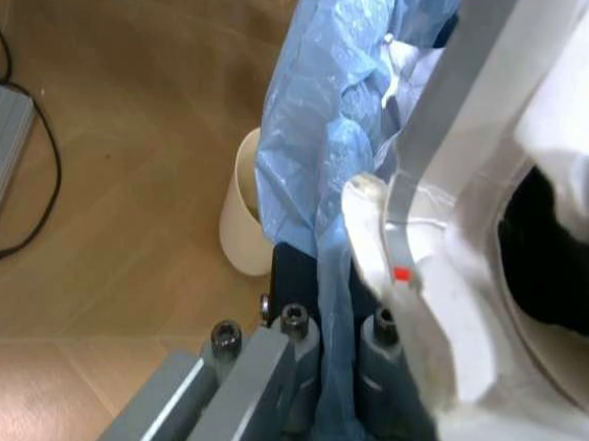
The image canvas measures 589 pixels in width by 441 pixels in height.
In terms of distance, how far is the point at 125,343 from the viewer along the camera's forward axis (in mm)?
747

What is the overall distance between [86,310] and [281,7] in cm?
106.9

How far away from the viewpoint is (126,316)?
765 millimetres

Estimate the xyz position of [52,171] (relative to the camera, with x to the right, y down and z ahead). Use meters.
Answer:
(-0.568, -0.086, 0.795)

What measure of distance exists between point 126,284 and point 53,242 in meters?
0.166

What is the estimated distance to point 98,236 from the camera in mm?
793

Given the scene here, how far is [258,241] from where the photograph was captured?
2.485ft

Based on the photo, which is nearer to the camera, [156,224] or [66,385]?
[66,385]

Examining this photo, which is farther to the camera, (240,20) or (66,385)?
(240,20)

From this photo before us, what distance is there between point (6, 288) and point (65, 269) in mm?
104

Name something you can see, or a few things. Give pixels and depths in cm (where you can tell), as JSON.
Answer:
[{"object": "blue bag", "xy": [317, 191]}, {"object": "cream bucket", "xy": [242, 216], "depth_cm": 74.5}]

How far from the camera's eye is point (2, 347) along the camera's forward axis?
65.6cm

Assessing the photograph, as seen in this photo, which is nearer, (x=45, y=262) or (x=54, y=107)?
(x=45, y=262)

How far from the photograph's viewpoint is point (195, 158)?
97.0 cm

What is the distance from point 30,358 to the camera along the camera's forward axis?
26.31 inches

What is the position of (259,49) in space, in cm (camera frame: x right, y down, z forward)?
(-12.2, -45.6, 122.3)

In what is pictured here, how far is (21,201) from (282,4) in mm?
1028

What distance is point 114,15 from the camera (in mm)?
1003
